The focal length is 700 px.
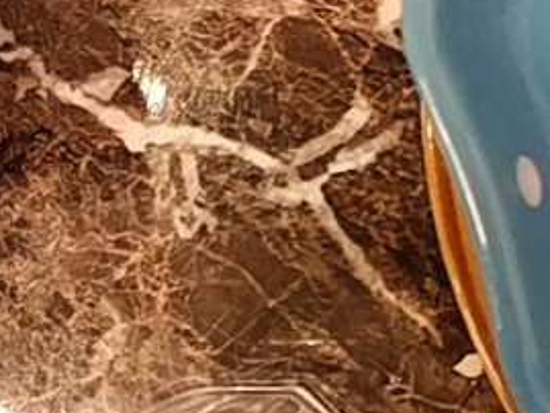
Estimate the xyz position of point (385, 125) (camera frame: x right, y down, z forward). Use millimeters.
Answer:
(25, -18, 158)

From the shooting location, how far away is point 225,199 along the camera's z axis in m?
0.167

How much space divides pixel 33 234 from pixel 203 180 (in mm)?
51

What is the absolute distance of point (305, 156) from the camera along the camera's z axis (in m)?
0.162

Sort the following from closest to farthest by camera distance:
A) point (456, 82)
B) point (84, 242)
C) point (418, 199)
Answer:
point (456, 82) < point (418, 199) < point (84, 242)

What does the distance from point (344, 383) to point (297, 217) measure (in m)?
0.040

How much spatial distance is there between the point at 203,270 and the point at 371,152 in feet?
0.159

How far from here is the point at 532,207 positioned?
8.4cm

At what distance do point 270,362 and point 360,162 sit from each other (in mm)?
51

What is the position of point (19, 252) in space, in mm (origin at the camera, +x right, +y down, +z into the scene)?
(-69, 11, 182)

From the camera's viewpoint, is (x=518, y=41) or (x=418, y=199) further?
(x=418, y=199)

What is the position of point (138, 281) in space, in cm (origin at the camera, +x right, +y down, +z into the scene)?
(-3.4, 1.8, 17.2)

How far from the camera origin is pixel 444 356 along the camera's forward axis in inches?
5.95

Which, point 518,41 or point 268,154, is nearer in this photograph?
point 518,41

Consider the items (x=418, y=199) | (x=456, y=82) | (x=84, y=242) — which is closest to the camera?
(x=456, y=82)

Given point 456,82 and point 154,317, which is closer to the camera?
point 456,82

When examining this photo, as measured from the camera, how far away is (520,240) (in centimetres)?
8.3

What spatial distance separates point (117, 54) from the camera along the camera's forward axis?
0.580 feet

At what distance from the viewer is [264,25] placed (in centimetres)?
16.6

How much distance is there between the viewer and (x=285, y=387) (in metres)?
0.160

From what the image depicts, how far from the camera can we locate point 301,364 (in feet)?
0.524

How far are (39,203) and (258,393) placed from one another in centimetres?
7.6

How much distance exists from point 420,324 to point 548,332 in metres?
0.070
